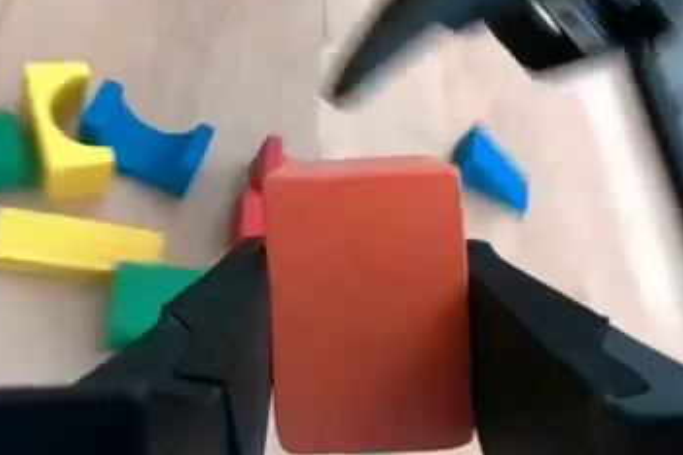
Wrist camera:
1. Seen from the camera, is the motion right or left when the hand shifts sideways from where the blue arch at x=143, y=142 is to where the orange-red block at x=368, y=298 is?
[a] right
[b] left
a
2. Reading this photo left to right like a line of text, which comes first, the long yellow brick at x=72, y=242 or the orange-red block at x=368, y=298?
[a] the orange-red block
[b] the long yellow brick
b
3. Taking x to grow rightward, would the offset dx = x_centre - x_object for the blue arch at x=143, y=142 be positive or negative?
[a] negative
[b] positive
b
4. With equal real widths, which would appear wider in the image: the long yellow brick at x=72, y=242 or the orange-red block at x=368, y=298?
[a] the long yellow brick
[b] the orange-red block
b
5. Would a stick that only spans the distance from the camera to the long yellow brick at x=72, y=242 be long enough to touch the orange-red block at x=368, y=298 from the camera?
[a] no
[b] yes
b
